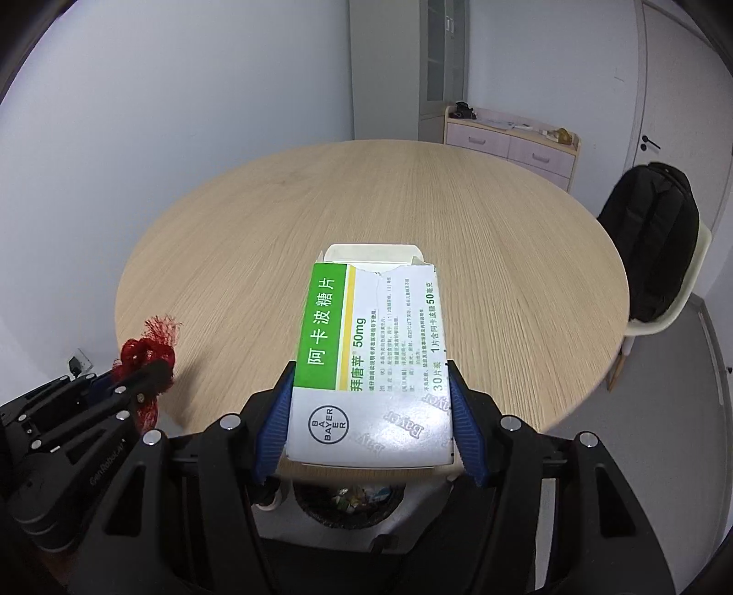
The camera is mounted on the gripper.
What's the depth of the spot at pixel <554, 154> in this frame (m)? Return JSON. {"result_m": 1.139}
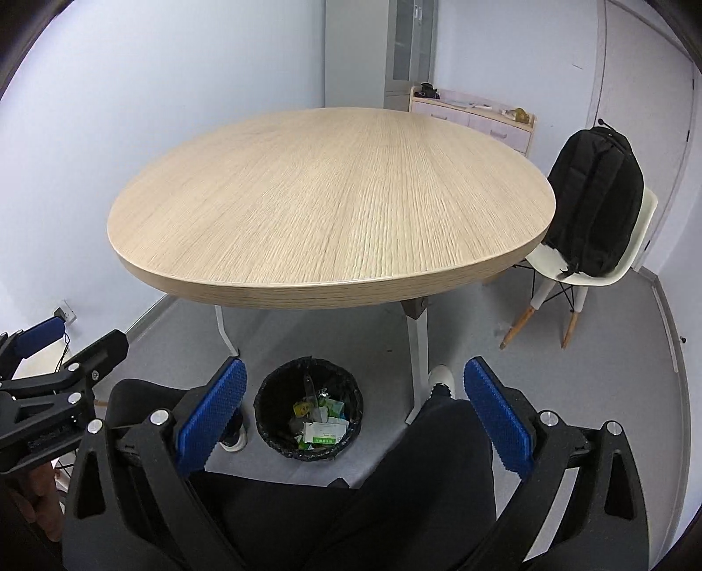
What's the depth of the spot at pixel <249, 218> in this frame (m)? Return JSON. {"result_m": 0.231}
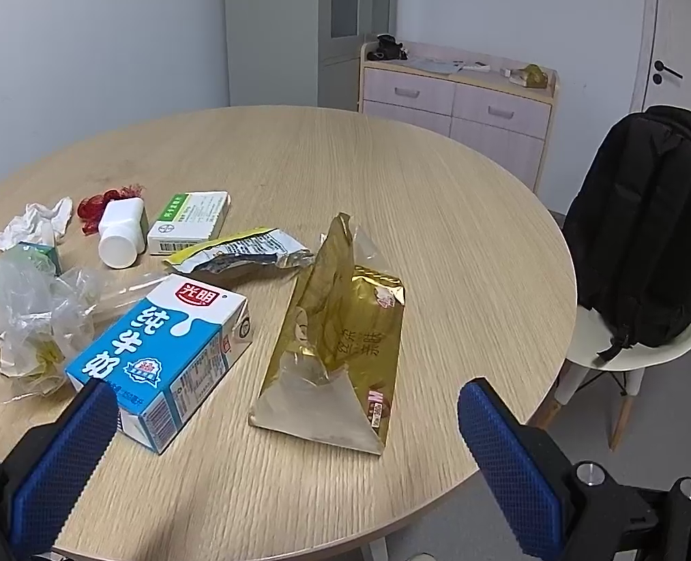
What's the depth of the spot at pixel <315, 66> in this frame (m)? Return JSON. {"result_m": 1.258}
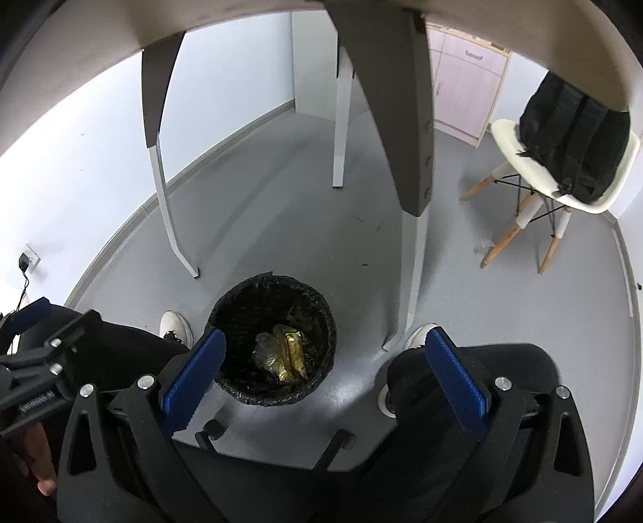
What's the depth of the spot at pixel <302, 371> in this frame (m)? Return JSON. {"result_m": 0.612}
